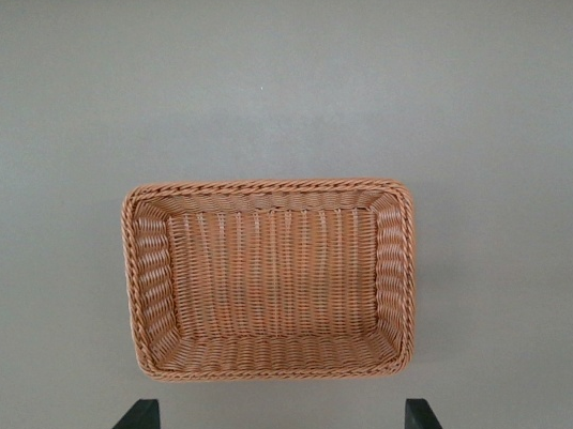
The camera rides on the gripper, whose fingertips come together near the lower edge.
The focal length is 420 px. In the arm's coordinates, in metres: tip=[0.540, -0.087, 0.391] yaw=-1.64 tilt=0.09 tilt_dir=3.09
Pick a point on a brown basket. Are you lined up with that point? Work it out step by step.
Brown basket: pixel (261, 279)
Where the gripper would land: (301, 248)
Offset right in the image ≈ -0.053 m
Offset up in the image ≈ -0.040 m
Image right, in the arm's axes = (cos(yaw), sin(yaw)) = (cos(-1.64), sin(-1.64)) = (-0.069, -0.998)
Image up, in the arm's axes = (-sin(yaw), cos(yaw)) = (0.998, -0.069)
Move = offset right * image right + offset up * image up = -0.053 * (-0.069, -0.998) + (-0.040) * (0.998, -0.069) = (-0.036, 0.056) m
Goal = tip + move = (0.540, -0.087) + (-0.036, 0.056) = (0.504, -0.031) m
Length of the move = sqrt((-0.036)^2 + 0.056^2) = 0.067 m
Lined up (within 0.02 m)? 0.067 >= 0.02, so no
